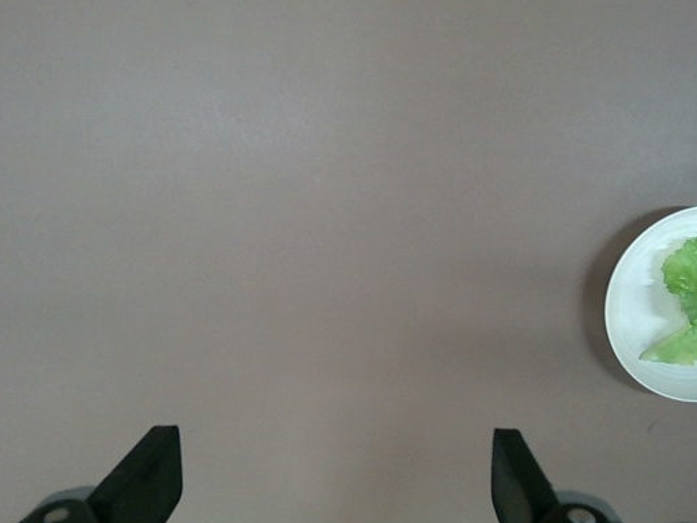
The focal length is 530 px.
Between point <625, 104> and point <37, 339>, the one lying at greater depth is point <37, 339>.
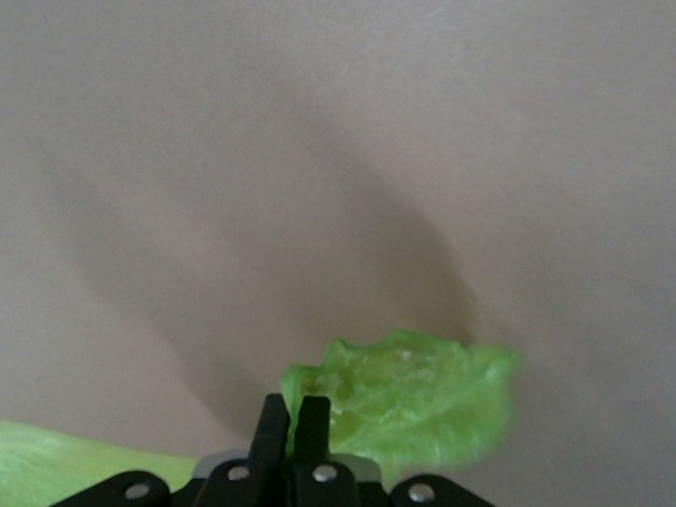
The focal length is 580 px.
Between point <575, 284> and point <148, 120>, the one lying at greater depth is point <148, 120>.
